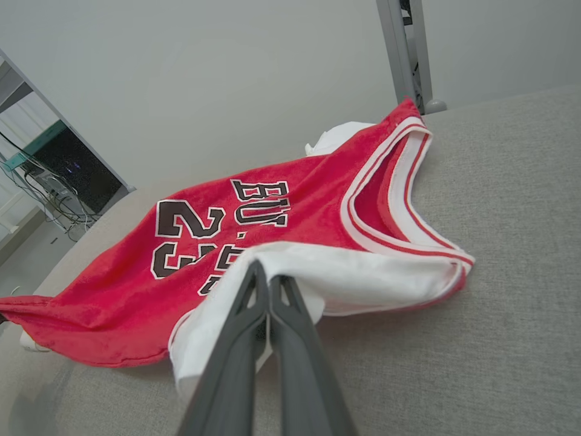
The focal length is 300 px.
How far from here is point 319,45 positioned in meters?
0.605

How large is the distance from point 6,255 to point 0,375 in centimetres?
204.1

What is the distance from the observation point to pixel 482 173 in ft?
0.851

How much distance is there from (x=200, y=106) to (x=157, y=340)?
26.16 inches

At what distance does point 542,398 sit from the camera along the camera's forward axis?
141mm

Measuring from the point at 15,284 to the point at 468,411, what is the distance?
2.056 meters

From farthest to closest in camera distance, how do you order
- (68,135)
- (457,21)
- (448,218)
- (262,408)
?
(68,135) > (457,21) > (448,218) > (262,408)

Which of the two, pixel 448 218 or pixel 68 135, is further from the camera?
pixel 68 135

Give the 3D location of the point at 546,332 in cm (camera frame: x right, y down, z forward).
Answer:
(13.5, 6.1, 16.0)

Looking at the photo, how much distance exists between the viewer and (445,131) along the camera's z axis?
332mm

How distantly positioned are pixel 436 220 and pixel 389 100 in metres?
0.471

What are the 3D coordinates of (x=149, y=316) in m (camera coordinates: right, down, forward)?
(-0.138, 0.095, 0.272)

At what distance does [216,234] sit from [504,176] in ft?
0.841

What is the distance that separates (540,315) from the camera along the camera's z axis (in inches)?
6.56

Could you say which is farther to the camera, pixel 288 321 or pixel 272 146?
pixel 272 146

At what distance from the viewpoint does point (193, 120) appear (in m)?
0.804

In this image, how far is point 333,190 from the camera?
11.22 inches

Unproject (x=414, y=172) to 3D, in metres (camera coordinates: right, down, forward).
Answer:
(0.106, -0.038, 0.271)

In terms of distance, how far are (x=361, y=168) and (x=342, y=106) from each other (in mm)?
437

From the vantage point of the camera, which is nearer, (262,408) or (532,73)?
(262,408)

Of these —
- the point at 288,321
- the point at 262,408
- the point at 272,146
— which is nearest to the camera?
the point at 288,321

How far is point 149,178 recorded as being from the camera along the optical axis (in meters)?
1.018

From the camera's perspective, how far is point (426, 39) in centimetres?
56.1
